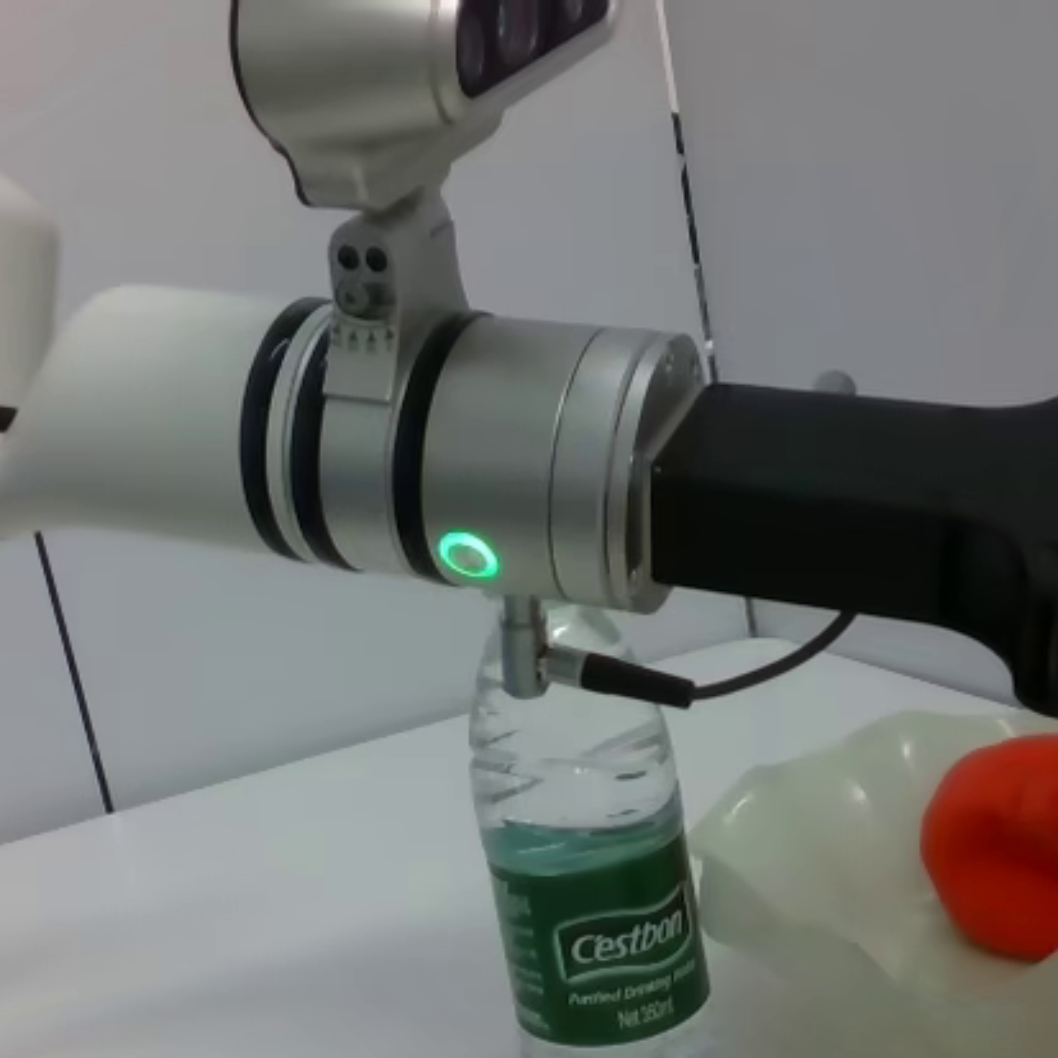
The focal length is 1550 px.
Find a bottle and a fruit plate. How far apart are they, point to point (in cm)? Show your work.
Bottle: pixel (577, 795), depth ≈ 43.5 cm
Fruit plate: pixel (815, 885), depth ≈ 54.3 cm
Offset across the image ≈ 9.8 cm
Depth offset = 54.3 − 43.5 = 10.8 cm
Distance = √(offset across the image² + depth offset²) = √(9.8² + 10.8²) = 14.6 cm
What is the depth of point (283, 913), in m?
0.672
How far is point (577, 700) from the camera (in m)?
0.436
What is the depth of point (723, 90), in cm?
85.9
